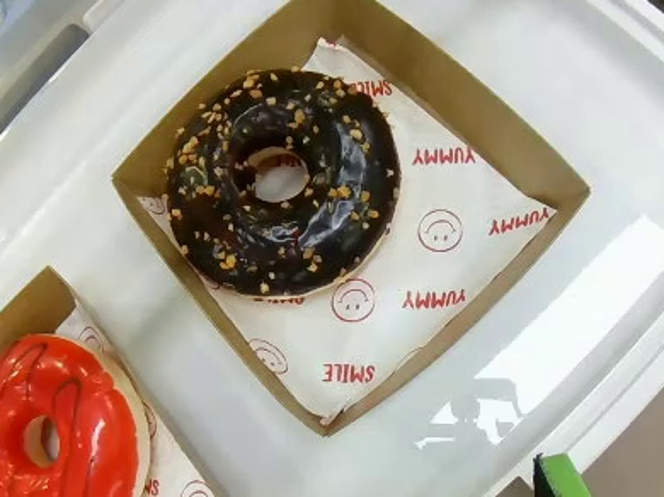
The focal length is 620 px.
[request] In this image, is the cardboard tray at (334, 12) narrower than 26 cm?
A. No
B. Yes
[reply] B
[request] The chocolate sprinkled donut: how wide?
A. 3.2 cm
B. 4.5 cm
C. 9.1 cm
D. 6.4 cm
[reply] C
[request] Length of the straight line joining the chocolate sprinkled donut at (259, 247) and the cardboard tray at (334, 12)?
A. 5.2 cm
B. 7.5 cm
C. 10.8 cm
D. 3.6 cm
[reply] C
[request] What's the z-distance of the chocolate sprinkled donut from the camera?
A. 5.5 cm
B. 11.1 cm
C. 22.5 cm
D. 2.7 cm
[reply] C
